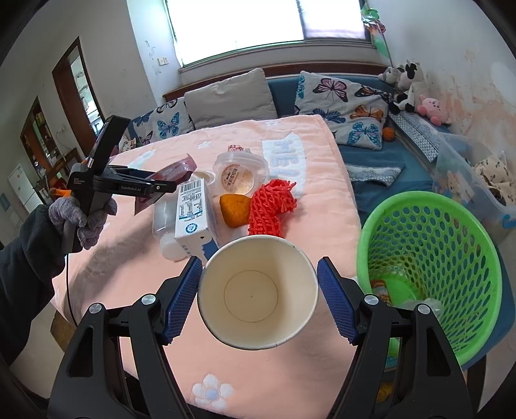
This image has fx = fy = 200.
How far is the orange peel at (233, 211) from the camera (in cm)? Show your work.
Physical size ≈ 5.0 cm
Opposite edges: (232, 228), (236, 194)
Size in pixels = √((236 - 232)² + (228 - 194)²) = 34 px
Distance from the camera = focal length × physical size / size in pixels = 200 × 5.0 / 34 = 29.4 cm
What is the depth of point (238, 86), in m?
1.081
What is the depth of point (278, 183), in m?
0.272
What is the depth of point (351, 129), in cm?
96.4
